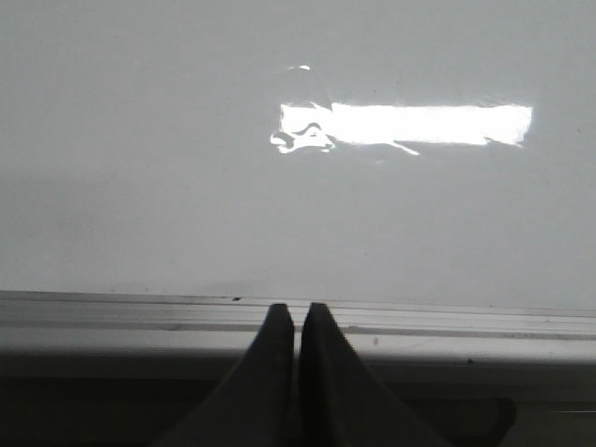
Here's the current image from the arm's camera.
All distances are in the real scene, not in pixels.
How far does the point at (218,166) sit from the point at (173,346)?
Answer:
6.7 centimetres
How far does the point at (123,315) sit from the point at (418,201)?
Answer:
11.5 centimetres
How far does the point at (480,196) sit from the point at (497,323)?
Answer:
5.0 centimetres
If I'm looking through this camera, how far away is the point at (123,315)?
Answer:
15.4 centimetres
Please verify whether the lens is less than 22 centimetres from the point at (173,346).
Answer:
Yes
